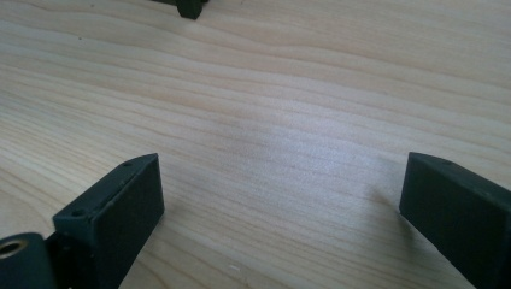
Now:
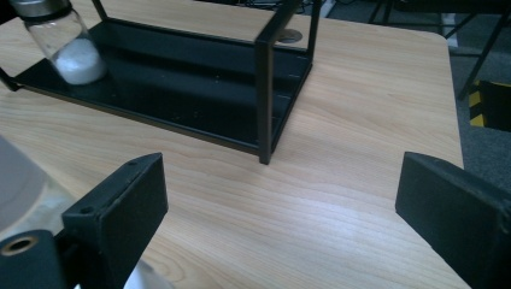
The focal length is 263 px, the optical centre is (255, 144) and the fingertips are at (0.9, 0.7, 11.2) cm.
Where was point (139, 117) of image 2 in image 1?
out of view
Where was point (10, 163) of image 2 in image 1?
out of view
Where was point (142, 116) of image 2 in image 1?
out of view
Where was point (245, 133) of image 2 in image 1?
out of view
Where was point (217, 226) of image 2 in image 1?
[80, 124]
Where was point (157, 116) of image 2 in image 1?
out of view
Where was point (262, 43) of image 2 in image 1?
out of view
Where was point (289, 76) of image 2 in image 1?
out of view
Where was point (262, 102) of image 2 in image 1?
out of view
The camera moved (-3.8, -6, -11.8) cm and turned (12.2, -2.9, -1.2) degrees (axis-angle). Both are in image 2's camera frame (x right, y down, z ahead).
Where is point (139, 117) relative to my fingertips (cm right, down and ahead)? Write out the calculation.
Same point in image 1: out of view, so can't triangulate
Depth ≈ 31.6 cm
Right of the camera = (x − centre x) × depth / focal length = (139 − 255) × 31.6 / 263 = -13.9 cm
Down from the camera = (y − centre y) × depth / focal length = (117 − 144) × 31.6 / 263 = -3.2 cm
Offset = (right, down, depth) − fingertips = (-13.9, -3.2, 31.6) − (0.9, 0.7, 11.2) = (-14.8, -3.9, 20.4) cm
Would closing now pinch that exact spot? no
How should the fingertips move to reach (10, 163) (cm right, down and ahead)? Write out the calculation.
Same point in image 1: out of view, so can't triangulate
Depth ≈ 16.0 cm
Right of the camera = (x − centre x) × depth / focal length = (10 − 255) × 16.0 / 263 = -14.9 cm
Down from the camera = (y − centre y) × depth / focal length = (163 − 144) × 16.0 / 263 = 1.2 cm
Offset = (right, down, depth) − fingertips = (-14.9, 1.2, 16.0) − (0.9, 0.7, 11.2) = (-15.8, 0.5, 4.8) cm
Would closing now pinch that exact spot? no
